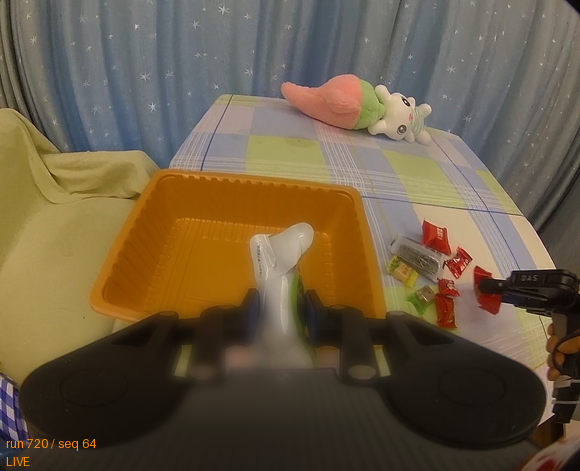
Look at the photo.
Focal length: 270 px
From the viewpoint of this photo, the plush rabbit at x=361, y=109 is 54.0 centimeters away.
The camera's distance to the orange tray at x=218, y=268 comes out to 31.5 centimeters.
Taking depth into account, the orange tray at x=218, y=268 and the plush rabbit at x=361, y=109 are 46.2 centimeters apart.
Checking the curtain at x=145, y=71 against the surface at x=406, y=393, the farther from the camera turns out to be the curtain at x=145, y=71.
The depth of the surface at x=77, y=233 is 72.1 centimeters.
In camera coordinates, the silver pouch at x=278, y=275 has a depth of 13.9 centimeters.
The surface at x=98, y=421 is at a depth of 3.5 centimeters.
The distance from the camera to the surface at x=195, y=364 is 6.3 centimeters.
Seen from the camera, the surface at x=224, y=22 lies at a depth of 59.0 centimeters.
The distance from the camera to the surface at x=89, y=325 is 53.9 centimeters.
